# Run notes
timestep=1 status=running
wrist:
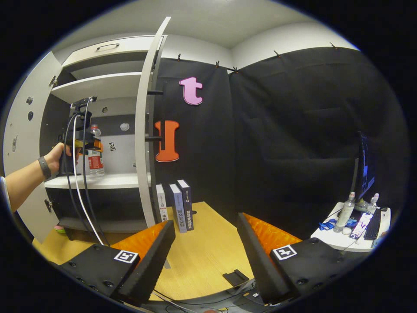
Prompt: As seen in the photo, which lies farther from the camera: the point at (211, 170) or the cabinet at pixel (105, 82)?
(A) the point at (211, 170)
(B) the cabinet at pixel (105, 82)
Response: A

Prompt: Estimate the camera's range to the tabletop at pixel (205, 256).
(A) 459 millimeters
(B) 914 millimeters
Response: A

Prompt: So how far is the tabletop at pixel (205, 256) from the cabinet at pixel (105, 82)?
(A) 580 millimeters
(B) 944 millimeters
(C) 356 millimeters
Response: B

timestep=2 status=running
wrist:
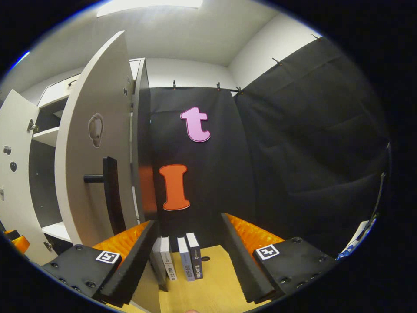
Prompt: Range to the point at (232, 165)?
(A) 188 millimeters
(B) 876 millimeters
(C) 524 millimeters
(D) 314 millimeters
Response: B

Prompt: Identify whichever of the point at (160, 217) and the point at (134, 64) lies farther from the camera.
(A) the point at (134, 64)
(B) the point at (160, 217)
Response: B

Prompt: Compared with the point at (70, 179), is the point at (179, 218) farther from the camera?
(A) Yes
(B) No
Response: A

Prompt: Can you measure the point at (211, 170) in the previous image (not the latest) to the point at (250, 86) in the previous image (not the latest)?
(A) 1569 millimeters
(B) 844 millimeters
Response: B

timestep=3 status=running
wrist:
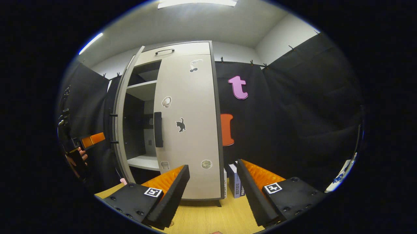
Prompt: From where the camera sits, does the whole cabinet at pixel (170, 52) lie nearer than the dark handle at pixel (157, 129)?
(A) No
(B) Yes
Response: A

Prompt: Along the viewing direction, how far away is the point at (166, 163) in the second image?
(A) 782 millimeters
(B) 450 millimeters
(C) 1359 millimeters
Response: A

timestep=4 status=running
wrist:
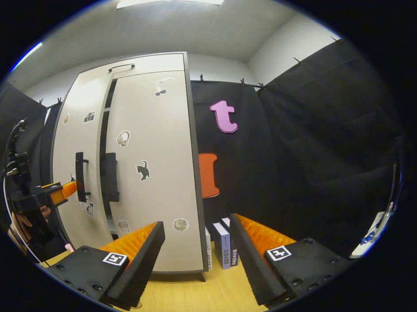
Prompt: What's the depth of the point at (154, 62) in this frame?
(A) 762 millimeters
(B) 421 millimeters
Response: B

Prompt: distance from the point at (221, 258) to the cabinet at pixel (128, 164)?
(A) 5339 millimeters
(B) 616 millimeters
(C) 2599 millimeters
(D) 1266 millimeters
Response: B

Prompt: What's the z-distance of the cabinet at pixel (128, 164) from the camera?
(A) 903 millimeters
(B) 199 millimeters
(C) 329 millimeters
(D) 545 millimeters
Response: C

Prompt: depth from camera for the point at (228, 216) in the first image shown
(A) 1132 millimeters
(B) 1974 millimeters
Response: A

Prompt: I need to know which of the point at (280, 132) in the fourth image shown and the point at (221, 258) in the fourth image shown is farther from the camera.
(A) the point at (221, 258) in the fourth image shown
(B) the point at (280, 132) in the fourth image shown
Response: B

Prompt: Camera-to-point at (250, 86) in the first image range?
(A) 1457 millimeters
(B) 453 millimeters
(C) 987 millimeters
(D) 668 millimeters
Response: C

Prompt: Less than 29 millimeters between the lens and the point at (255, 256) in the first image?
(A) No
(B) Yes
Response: A

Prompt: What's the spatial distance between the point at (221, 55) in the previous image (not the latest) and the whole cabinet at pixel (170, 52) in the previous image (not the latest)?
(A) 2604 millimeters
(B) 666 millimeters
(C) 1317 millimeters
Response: C

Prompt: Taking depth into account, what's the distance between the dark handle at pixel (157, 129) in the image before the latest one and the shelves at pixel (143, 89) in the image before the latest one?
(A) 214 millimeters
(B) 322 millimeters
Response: B

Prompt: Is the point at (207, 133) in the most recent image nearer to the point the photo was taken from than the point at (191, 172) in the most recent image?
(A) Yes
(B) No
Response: B

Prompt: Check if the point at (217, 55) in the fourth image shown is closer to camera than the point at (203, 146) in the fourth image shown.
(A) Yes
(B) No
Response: B

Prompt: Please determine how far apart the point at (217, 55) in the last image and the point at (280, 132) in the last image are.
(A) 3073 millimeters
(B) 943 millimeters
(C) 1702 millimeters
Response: C

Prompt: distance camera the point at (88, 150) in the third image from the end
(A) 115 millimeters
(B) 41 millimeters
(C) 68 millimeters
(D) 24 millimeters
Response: A

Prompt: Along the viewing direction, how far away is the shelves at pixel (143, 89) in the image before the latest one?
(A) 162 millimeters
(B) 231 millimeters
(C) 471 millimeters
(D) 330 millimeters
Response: C

